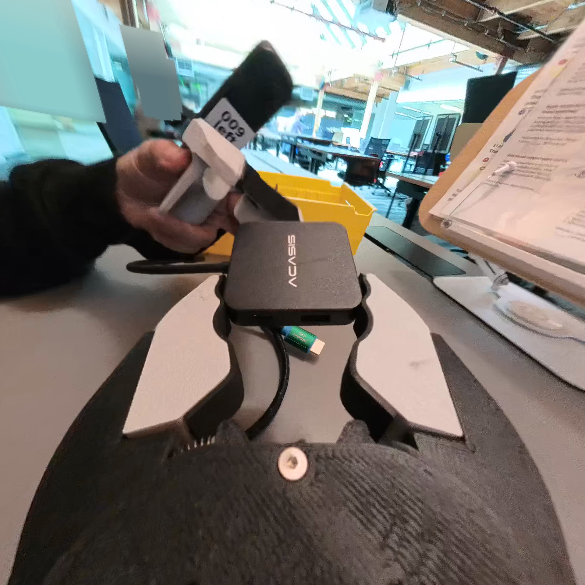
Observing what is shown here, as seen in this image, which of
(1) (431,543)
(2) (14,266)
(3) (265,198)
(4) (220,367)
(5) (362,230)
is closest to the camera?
(1) (431,543)

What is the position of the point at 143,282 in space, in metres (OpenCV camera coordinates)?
(-0.182, -0.012, 0.300)

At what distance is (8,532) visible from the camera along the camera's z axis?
0.117 meters

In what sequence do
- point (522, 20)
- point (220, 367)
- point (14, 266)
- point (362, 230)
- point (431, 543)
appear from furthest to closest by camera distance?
point (522, 20) > point (362, 230) > point (14, 266) > point (220, 367) > point (431, 543)

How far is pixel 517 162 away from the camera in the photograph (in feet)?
0.947

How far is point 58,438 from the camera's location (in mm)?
152

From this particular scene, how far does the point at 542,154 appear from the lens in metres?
0.272

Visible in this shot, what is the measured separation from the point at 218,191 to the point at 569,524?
305mm

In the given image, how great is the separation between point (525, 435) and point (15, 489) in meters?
0.340

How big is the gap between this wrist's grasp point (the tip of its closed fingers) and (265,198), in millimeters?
70

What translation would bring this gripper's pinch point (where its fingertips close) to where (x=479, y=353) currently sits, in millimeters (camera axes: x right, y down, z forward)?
(208, 77, 129)

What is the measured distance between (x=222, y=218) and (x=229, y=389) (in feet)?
0.605

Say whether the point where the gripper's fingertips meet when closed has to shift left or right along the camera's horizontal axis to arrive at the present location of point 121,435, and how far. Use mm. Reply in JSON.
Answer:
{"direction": "left", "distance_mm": 41}

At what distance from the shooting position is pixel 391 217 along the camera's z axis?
144.91 inches

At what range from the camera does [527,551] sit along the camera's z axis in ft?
0.139

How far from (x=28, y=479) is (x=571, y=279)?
1.349 ft

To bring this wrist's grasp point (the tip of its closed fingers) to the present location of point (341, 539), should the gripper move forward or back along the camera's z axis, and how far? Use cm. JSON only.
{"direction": "back", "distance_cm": 10.4}

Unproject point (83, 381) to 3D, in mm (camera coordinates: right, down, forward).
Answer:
(-157, 67, 184)

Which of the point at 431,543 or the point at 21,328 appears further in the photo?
the point at 21,328

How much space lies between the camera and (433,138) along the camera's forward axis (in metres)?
2.407

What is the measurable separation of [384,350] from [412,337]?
13 mm

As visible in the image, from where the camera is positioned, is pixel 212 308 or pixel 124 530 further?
pixel 212 308

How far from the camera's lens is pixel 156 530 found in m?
0.041

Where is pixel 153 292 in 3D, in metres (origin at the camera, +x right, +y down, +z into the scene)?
(-0.161, 0.001, 0.285)

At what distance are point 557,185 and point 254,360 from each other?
0.355m

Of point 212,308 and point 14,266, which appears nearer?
point 212,308

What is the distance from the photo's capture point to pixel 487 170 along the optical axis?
0.311 m
